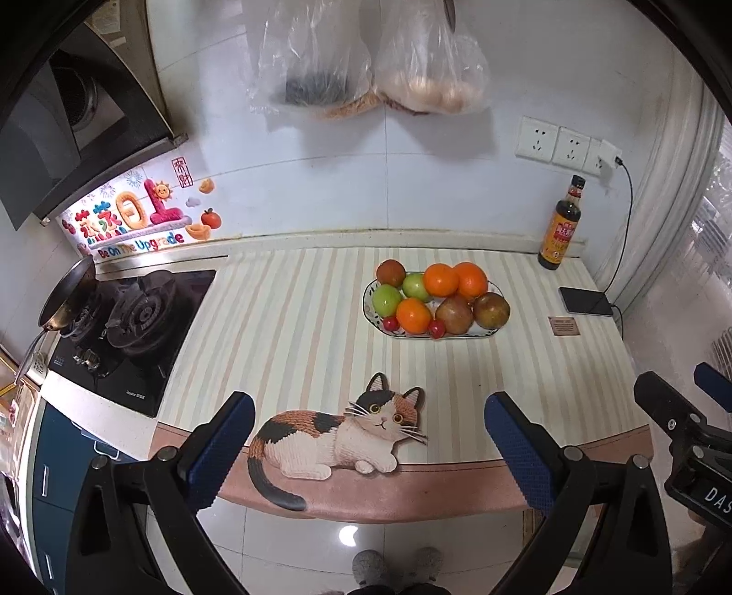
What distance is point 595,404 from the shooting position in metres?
0.376

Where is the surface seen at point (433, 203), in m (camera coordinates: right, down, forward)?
(0.144, -0.236, 0.575)

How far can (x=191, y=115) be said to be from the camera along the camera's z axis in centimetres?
38.9

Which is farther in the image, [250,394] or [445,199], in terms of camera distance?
[445,199]

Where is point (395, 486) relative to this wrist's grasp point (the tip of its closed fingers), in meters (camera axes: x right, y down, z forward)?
(0.039, 0.215, 0.213)

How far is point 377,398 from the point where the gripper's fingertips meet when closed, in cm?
32.1

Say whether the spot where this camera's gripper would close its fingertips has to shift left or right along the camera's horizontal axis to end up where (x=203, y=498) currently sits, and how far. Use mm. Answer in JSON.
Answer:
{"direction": "left", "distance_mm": 51}

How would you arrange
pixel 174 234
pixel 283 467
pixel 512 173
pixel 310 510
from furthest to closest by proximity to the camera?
1. pixel 174 234
2. pixel 512 173
3. pixel 283 467
4. pixel 310 510

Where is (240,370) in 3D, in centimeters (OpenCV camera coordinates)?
(-23.6, 11.0, 47.5)

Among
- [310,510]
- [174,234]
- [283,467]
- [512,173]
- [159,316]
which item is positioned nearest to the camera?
[310,510]

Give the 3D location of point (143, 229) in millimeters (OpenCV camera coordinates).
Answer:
(-677, -248, 622)

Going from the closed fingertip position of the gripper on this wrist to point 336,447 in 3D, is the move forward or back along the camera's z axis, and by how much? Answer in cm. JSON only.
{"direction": "forward", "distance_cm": 25.5}

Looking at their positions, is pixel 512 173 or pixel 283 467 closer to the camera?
pixel 283 467

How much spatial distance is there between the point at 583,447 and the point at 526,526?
0.857 metres

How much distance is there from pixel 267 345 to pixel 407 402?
0.276 m

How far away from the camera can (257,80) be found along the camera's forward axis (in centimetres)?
26.7

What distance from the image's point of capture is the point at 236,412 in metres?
0.093

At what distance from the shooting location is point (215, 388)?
45.2 centimetres

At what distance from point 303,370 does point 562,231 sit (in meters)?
0.623

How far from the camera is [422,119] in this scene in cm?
42.4

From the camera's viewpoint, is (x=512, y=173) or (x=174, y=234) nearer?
(x=512, y=173)

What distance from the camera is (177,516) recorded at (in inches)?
1.65

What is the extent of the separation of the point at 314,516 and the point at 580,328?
62.4cm

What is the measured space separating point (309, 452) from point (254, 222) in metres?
0.536

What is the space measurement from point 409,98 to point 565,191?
0.436 m

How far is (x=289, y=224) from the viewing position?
2.086ft

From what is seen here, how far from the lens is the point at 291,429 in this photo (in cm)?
40.5
